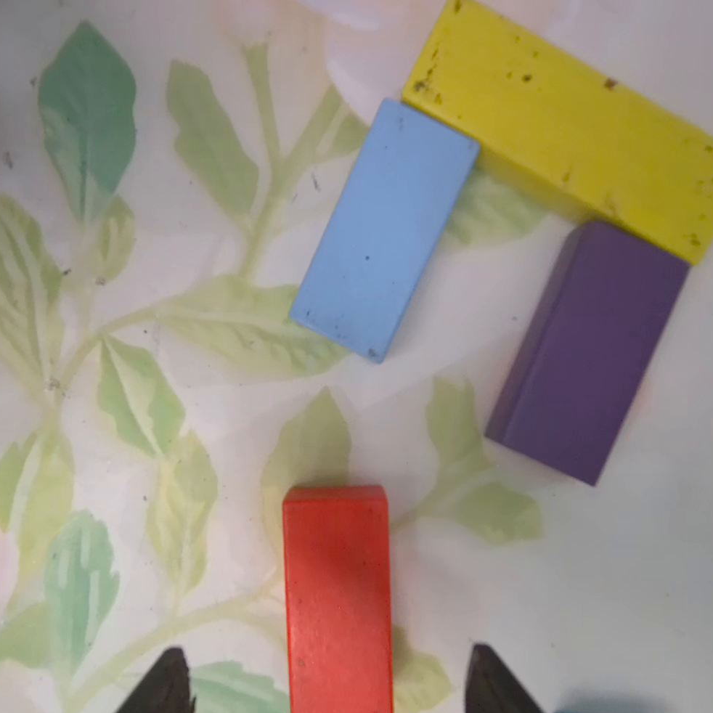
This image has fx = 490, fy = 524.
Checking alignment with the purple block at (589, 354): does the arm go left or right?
right
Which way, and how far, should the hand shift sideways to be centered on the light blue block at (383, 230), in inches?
right by 0.6 inches
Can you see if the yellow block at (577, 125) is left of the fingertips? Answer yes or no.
no
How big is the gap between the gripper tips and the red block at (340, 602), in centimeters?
~3.8 centimeters
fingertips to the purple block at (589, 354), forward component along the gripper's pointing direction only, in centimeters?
~5.6 centimeters
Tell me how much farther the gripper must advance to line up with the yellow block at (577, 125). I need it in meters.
~0.078 meters
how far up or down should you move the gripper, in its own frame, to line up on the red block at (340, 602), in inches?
down by 0.8 inches
